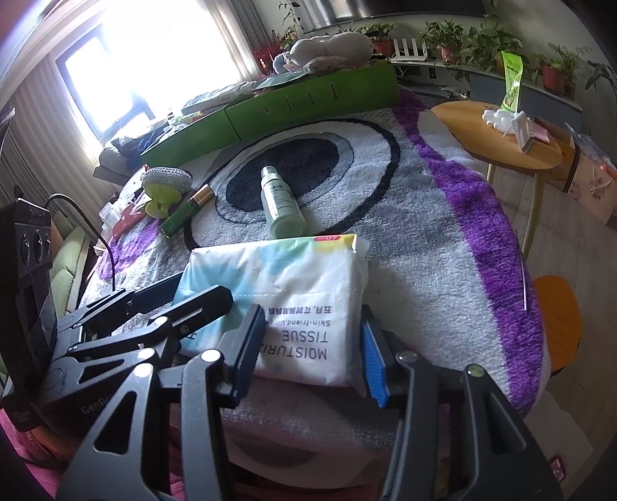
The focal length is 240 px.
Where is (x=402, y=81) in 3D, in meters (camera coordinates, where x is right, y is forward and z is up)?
(0.641, 1.241, 1.184)

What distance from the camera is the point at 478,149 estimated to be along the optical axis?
1.134ft

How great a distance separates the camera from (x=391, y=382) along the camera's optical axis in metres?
0.067

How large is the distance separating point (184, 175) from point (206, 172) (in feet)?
0.176

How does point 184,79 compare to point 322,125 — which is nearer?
point 322,125

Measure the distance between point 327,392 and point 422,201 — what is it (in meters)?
0.140

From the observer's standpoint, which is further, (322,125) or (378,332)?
(322,125)

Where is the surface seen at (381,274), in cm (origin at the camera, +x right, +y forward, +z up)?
(4.2, 13.3, -1.4)

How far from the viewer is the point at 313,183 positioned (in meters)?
0.211

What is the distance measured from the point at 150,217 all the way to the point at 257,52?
102.55 inches

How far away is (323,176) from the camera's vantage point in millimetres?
214

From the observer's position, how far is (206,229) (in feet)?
0.741

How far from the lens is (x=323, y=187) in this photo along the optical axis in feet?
0.669

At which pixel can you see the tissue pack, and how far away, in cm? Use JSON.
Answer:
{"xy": [293, 301], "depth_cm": 11.8}

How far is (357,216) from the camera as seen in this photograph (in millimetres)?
168

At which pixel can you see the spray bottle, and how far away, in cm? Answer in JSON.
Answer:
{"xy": [282, 208], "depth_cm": 16.3}

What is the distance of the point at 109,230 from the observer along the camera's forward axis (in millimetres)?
683

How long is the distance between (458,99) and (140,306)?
5.211ft

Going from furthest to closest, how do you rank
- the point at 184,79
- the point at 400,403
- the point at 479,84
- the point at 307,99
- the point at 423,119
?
the point at 184,79, the point at 479,84, the point at 307,99, the point at 423,119, the point at 400,403
